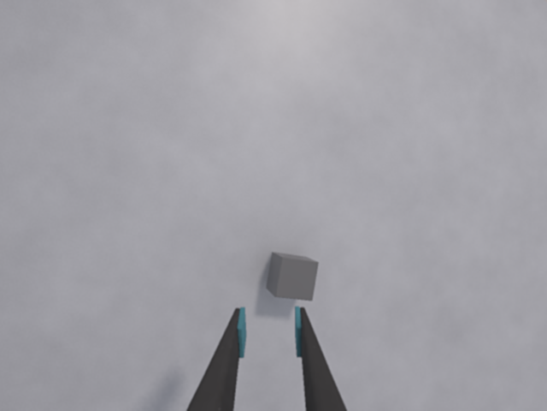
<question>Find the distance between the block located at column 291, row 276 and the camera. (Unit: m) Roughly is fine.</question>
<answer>0.24 metres</answer>
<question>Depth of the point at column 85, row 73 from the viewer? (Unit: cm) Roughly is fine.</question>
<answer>23 centimetres</answer>
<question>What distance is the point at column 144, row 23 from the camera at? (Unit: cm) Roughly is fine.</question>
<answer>24 centimetres</answer>
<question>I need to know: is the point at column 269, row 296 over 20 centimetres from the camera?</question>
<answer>Yes</answer>
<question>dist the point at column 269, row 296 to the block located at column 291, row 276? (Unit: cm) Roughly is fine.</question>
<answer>3 centimetres</answer>
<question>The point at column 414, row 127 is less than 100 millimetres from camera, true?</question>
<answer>No</answer>
